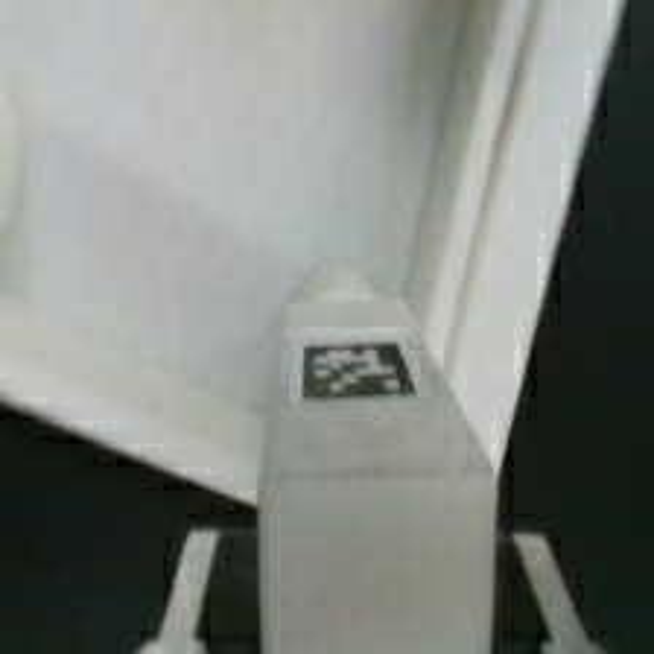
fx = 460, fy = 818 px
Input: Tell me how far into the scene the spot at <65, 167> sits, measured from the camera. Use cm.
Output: 13.7 centimetres
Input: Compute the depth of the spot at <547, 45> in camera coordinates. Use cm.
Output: 12.3 centimetres
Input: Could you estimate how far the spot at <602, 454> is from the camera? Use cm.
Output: 17.4 centimetres
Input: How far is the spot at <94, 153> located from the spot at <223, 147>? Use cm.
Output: 3.7 centimetres
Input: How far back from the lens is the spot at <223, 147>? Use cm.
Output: 14.2 centimetres
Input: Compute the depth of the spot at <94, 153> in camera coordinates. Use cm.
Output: 13.7 centimetres
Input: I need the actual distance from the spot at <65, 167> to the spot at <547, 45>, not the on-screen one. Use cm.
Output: 13.8 centimetres
